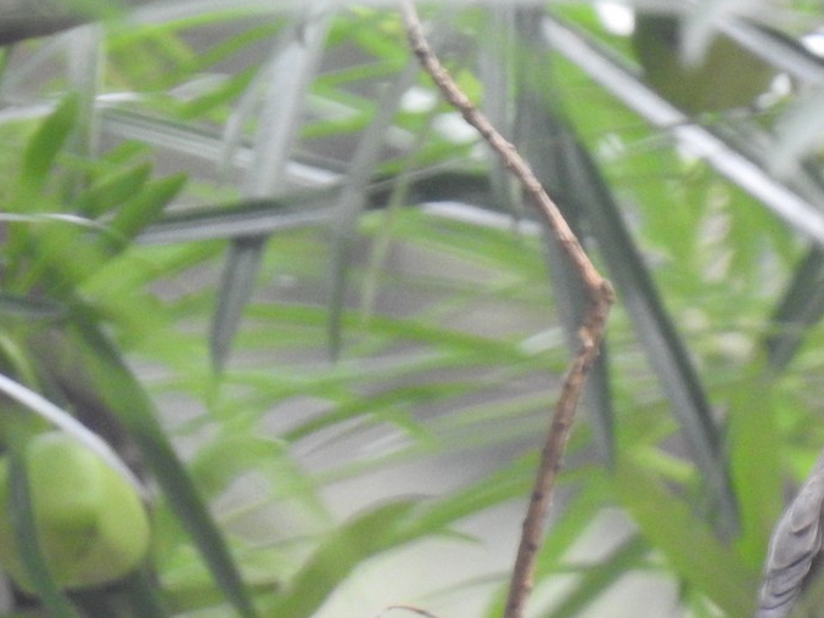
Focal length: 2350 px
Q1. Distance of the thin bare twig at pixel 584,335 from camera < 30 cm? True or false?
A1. false

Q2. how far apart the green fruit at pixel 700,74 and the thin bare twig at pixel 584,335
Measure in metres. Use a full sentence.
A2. From the green fruit at pixel 700,74 to the thin bare twig at pixel 584,335 it is 0.177 m.

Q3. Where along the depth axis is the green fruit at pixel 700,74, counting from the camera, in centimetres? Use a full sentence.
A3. Looking through the camera, the green fruit at pixel 700,74 is about 64.7 cm away.

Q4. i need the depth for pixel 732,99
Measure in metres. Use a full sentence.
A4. Pixel 732,99 appears at a camera distance of 0.654 m.

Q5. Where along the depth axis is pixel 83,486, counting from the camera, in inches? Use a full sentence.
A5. The z-distance from the camera to pixel 83,486 is 23.8 in.

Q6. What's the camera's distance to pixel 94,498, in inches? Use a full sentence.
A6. The distance between the lens and pixel 94,498 is 23.9 in.

